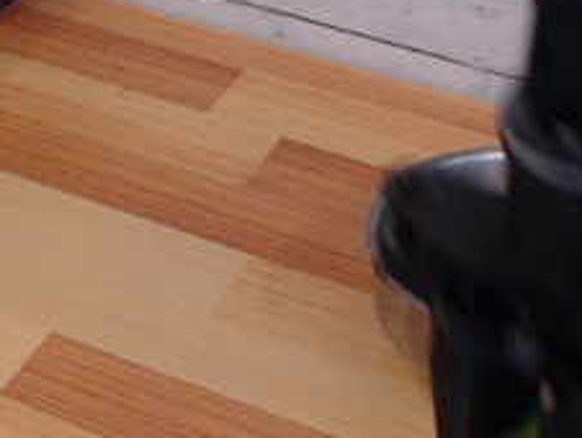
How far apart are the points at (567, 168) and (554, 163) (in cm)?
0.3
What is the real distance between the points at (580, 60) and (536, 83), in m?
0.013
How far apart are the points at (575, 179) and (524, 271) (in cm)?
4.0
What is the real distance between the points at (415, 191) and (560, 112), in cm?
6.3
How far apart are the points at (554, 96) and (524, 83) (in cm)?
0.8
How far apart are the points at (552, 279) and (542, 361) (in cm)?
3.2
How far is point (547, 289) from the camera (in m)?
0.316
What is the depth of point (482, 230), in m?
0.337
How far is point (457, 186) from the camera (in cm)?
34.6
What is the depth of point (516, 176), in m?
0.304
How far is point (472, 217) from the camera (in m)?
0.339
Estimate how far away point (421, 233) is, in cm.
35.7
